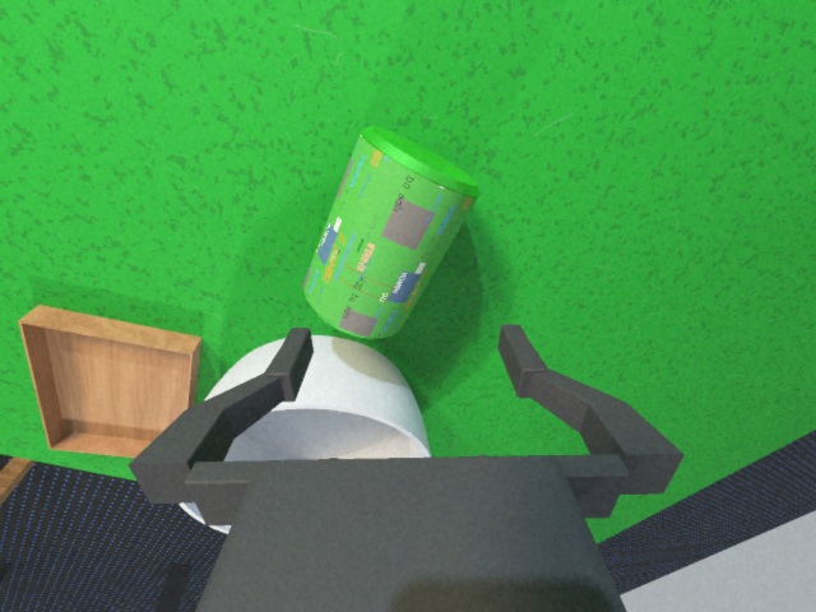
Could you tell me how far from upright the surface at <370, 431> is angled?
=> 90°
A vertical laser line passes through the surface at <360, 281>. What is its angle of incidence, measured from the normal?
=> 17°
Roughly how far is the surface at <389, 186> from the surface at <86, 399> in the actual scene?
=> 34.8 cm
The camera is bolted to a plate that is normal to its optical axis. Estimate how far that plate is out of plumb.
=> 54°
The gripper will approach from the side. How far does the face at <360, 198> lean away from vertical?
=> 42°
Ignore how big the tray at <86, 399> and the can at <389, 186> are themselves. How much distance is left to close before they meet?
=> 12.0 cm
